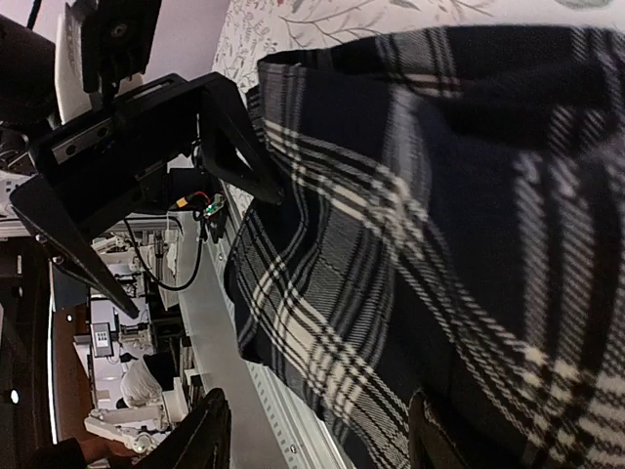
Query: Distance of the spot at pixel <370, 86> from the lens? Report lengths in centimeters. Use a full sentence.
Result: The z-distance from the camera to the spot at pixel <370, 86> is 10.5 centimeters.
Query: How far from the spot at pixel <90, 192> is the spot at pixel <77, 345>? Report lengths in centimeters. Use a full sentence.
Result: The spot at pixel <90, 192> lies at a distance from the spot at pixel <77, 345> of about 405.0 centimeters.
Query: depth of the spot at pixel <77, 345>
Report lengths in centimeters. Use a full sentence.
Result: The spot at pixel <77, 345> appears at a camera distance of 299.8 centimeters.
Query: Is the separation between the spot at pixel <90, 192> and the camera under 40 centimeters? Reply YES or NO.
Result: YES.
